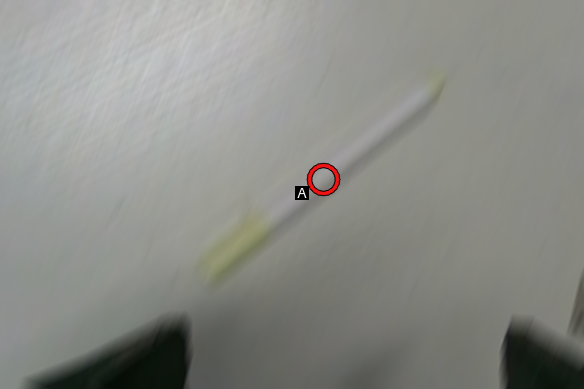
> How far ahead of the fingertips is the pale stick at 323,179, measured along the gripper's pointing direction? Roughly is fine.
10 centimetres
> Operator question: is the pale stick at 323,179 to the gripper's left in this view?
yes
